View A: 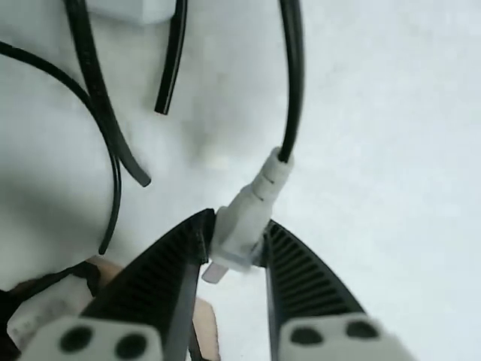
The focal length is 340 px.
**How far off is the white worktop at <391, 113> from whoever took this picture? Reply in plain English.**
The depth of the white worktop at <391, 113> is 13.2 centimeters.

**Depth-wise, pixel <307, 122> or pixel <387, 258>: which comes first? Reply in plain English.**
When pixel <307, 122> and pixel <387, 258> are compared by distance to the camera, the closer is pixel <307, 122>.

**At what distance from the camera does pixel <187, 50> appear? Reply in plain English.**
From the lens, pixel <187, 50> is about 12.5 centimeters away.

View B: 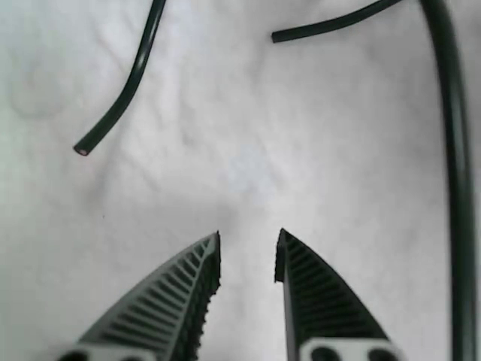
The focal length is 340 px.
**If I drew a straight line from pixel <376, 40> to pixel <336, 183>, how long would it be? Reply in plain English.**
A straight line from pixel <376, 40> to pixel <336, 183> would be 5.6 centimeters long.

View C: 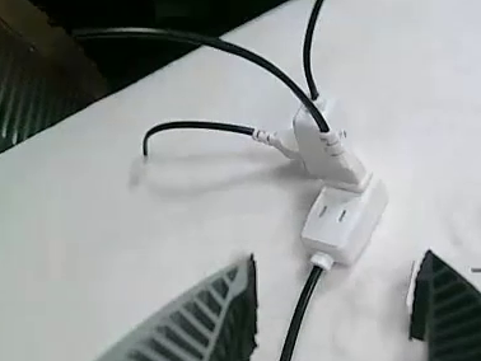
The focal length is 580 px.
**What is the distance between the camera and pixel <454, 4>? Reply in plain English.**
The depth of pixel <454, 4> is 32.6 centimeters.

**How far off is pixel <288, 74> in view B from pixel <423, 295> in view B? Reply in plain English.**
distance from pixel <423, 295> in view B to pixel <288, 74> in view B is roughly 10.5 centimeters

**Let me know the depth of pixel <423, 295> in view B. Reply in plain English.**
Relative to the camera, pixel <423, 295> in view B sits at a depth of 14.0 centimeters.

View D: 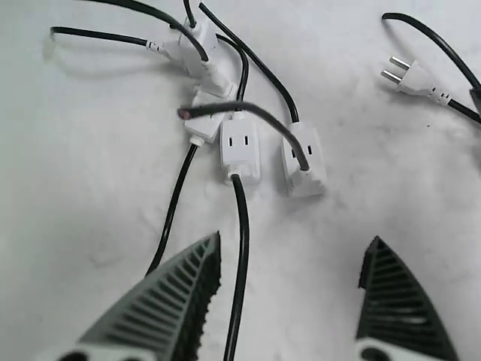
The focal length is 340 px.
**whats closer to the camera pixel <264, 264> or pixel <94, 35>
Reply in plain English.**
In this photo, of pixel <264, 264> and pixel <94, 35>, the one closer to the camera is pixel <264, 264>.

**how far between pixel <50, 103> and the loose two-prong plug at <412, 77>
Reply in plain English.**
As the crow flies, pixel <50, 103> to the loose two-prong plug at <412, 77> is 28.3 centimeters.

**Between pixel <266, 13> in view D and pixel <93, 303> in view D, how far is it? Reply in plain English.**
The Euclidean distance from pixel <93, 303> in view D to pixel <266, 13> in view D measures 25.9 centimeters.

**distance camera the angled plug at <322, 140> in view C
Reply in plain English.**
Relative to the camera, the angled plug at <322, 140> in view C sits at a depth of 26.7 centimeters.

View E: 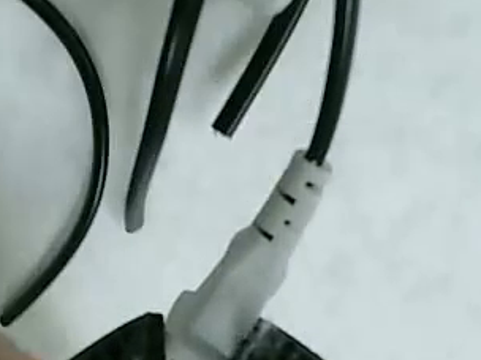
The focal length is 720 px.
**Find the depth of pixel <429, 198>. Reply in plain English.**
The picture puts pixel <429, 198> at a depth of 17.4 centimeters.

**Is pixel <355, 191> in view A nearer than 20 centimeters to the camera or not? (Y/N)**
Y.

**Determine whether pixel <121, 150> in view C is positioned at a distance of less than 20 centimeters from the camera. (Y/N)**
N.

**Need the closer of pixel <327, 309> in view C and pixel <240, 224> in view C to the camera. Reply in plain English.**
When pixel <327, 309> in view C and pixel <240, 224> in view C are compared by distance to the camera, the closer is pixel <327, 309> in view C.

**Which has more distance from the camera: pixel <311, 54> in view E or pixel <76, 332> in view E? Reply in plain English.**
Between pixel <76, 332> in view E and pixel <311, 54> in view E, the greater distance from the camera belongs to pixel <76, 332> in view E.

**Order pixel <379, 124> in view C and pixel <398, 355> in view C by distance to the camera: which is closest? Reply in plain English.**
Of pixel <379, 124> in view C and pixel <398, 355> in view C, the shallower in depth is pixel <398, 355> in view C.

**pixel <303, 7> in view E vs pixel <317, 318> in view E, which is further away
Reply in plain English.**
Of pixel <303, 7> in view E and pixel <317, 318> in view E, the more remote from the camera is pixel <317, 318> in view E.

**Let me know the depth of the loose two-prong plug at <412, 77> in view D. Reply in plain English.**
The loose two-prong plug at <412, 77> in view D has a depth from the camera of 23.3 centimeters.

